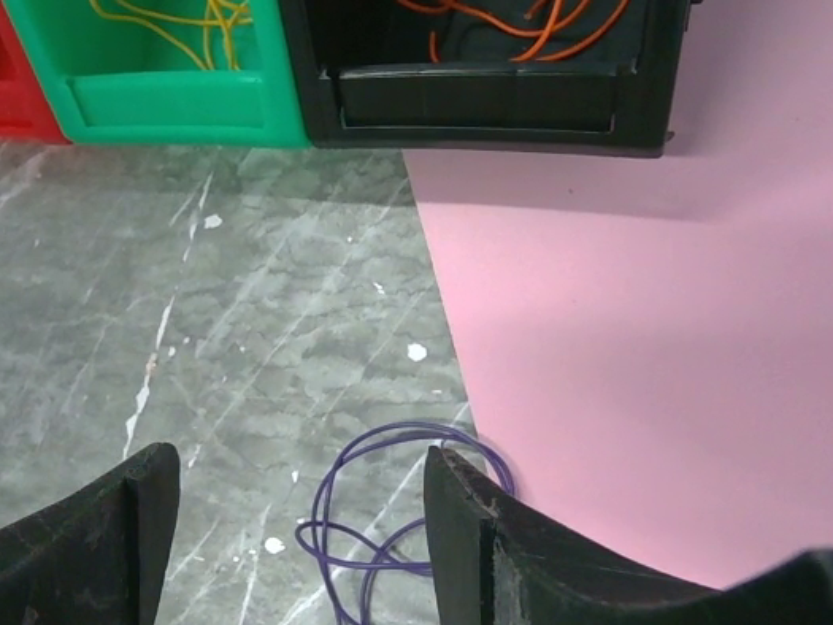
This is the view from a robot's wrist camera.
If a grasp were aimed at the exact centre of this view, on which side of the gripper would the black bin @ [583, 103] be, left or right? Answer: Right.
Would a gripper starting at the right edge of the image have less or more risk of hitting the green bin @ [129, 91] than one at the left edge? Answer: Less.
